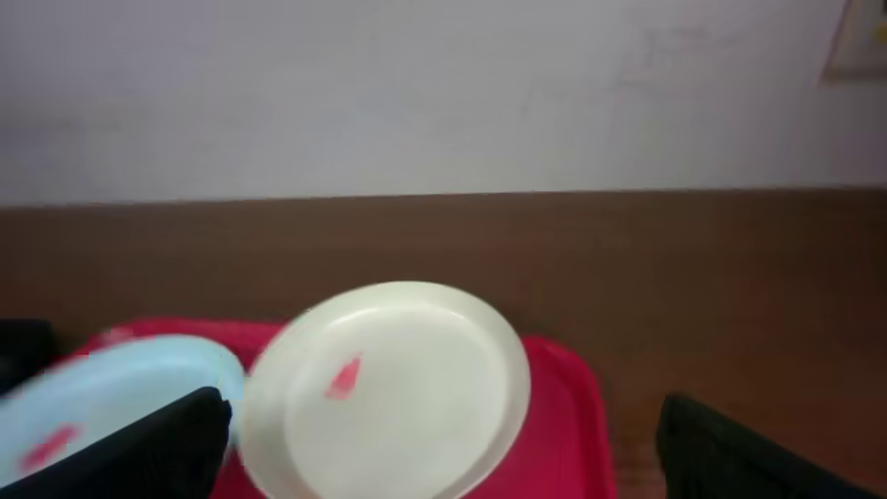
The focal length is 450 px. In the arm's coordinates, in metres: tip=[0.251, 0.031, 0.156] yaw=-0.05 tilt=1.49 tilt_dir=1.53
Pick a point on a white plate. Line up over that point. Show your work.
White plate: pixel (388, 388)
Where the gripper would land: below the picture
Gap right in the picture ≈ -0.049 m
Gap up in the picture ≈ 0.156 m
Picture right, in the arm's axes = (cos(yaw), sin(yaw)) = (cos(-0.05), sin(-0.05)) = (0.999, -0.050)
Picture up, in the arm's axes = (-sin(yaw), cos(yaw)) = (0.050, 0.999)
Move = gap right × picture right + gap up × picture up = -0.049 × (0.999, -0.050) + 0.156 × (0.050, 0.999) = (-0.041, 0.158) m
Goal = tip + move = (0.251, 0.031) + (-0.041, 0.158) = (0.210, 0.189) m
Distance to move = √((-0.041)² + 0.158²) = 0.163 m
Lined up before moving (within 0.02 m)? 0.163 ≥ 0.02, so no
